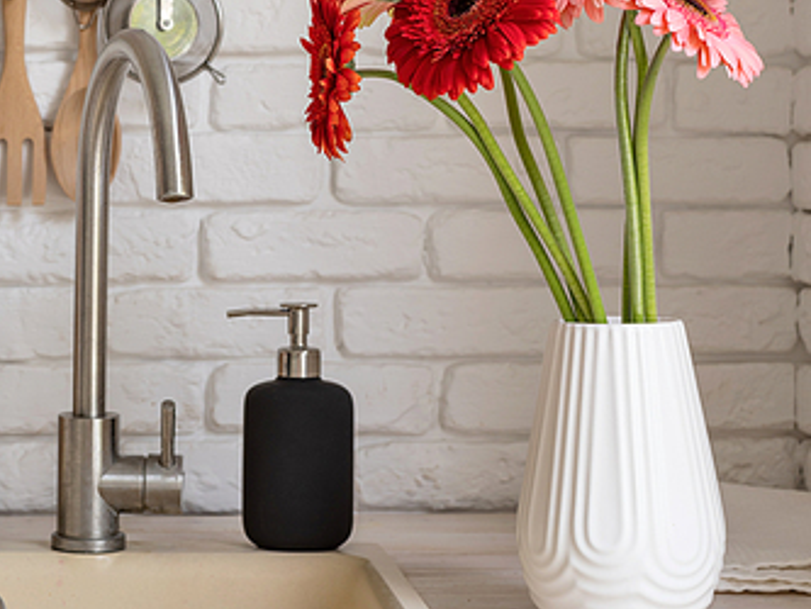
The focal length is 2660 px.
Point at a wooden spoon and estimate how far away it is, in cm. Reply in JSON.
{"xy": [88, 28], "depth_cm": 211.6}
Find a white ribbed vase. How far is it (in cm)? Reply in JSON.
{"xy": [619, 488], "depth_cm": 171.9}
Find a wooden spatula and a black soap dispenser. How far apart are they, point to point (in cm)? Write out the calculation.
Wooden spatula: pixel (13, 71), depth ≈ 210.9 cm
Black soap dispenser: pixel (298, 449), depth ≈ 191.7 cm
Offset in the image plane ≈ 34.6 cm
Depth offset = 210.9 - 191.7 = 19.2 cm
Total distance = √(offset in the image plane² + depth offset²) = √(34.6² + 19.2²) = 39.6 cm
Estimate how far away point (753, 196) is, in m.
2.128
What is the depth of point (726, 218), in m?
2.126
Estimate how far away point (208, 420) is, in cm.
210.9
